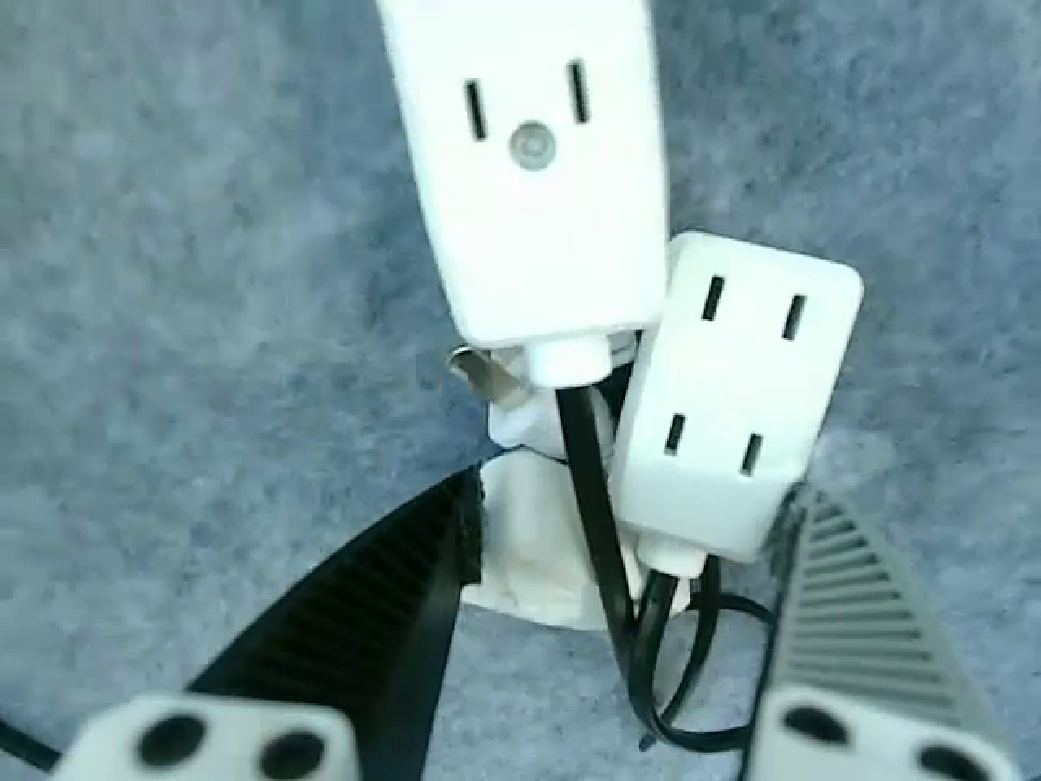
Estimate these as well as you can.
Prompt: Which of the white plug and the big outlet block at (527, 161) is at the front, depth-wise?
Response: big outlet block

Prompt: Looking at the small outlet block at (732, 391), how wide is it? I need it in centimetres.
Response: 3.0

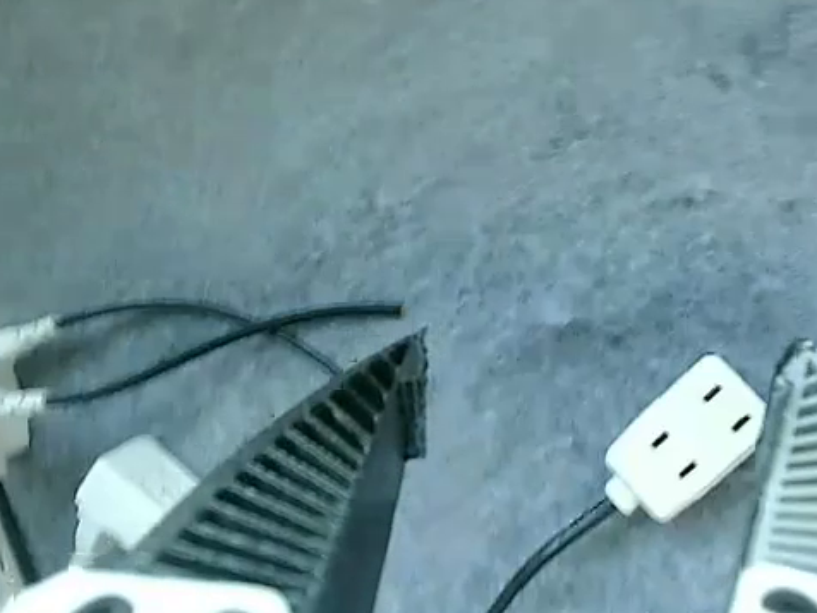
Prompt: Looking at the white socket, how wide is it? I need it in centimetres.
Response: 3.1

